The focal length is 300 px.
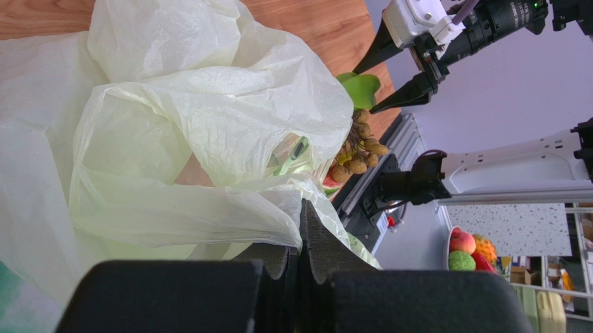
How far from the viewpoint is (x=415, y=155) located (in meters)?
0.85

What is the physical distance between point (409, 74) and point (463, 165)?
1.246 feet

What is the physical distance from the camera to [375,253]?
0.63 m

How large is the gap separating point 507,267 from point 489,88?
3.92m

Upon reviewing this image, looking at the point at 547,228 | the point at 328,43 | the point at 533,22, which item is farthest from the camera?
the point at 547,228

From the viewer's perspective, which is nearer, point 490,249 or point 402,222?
point 402,222

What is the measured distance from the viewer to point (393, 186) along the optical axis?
632 millimetres

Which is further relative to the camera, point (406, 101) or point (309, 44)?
point (309, 44)

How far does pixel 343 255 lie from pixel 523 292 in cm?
454.4

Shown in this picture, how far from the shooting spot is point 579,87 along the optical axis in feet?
2.16

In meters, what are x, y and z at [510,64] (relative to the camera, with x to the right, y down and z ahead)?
(0.493, -0.247, 0.699)

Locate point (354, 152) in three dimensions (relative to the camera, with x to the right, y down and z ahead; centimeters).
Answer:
(8.0, -2.5, 44.7)

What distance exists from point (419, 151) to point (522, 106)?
0.27 metres

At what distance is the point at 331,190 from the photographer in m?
0.46

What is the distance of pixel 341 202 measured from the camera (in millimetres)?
576

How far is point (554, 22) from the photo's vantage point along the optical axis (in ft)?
0.96

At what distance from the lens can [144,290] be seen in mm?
32
